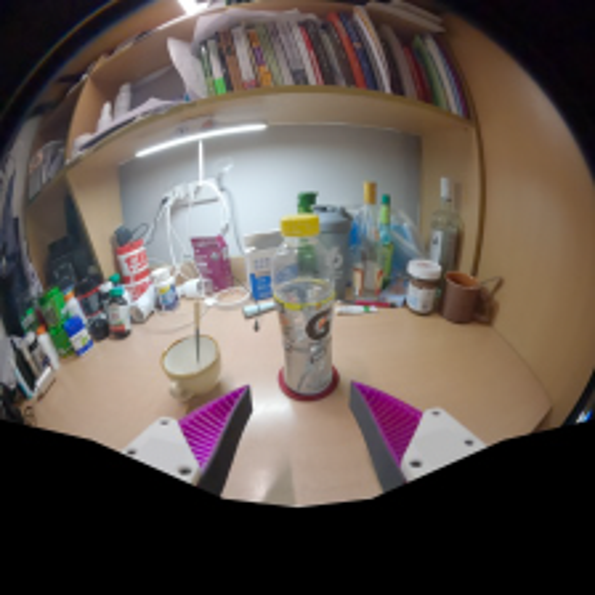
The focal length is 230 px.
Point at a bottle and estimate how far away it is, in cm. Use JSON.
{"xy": [301, 274], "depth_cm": 22.6}
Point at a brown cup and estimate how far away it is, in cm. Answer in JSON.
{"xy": [466, 298], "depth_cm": 40.9}
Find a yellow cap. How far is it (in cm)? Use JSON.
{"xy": [293, 227], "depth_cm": 22.0}
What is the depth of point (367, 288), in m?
0.546
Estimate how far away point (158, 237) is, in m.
0.736
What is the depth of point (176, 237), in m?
0.748
